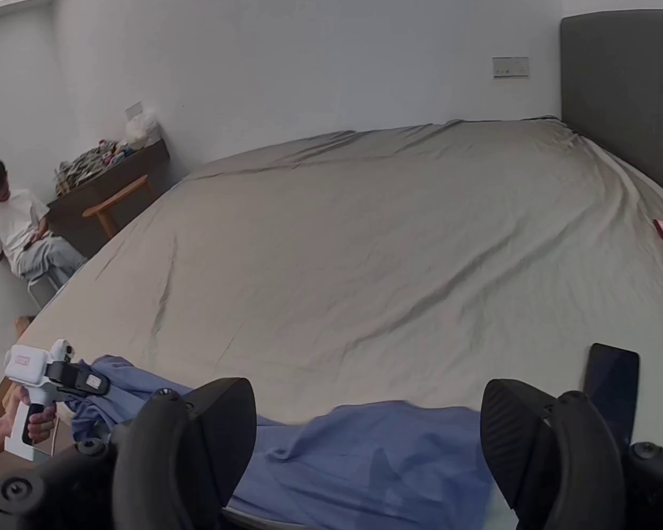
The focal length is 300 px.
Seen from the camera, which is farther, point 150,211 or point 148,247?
point 150,211

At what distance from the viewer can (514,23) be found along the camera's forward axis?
2.859 ft

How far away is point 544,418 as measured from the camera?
6.0 centimetres

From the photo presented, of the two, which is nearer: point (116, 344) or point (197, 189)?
point (116, 344)

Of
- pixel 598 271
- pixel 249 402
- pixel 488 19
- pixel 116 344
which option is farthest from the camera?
pixel 488 19

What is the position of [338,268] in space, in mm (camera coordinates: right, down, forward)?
(13, 7, 572)

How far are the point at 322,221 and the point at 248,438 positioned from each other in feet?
2.174

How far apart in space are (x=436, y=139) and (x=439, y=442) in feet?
3.577

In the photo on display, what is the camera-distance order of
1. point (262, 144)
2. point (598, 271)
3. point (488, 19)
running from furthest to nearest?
point (262, 144)
point (488, 19)
point (598, 271)

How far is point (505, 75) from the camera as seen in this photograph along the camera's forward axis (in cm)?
103.8

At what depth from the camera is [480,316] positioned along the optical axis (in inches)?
15.61

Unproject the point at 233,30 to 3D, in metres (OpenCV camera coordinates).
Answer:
(-0.538, -1.173, 1.196)

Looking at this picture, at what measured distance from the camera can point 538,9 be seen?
2.571 ft

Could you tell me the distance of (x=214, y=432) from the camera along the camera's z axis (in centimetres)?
7.7

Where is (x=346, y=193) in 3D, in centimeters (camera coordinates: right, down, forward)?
(4.1, -19.9, 83.2)

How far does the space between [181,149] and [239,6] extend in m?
0.953

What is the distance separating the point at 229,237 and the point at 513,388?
802mm

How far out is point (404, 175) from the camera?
85.2 cm

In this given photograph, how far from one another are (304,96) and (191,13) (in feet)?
2.782

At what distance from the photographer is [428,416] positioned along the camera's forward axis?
0.303 m

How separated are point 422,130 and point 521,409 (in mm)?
1335

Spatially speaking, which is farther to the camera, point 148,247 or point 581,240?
point 148,247

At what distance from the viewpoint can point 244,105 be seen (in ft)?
4.764
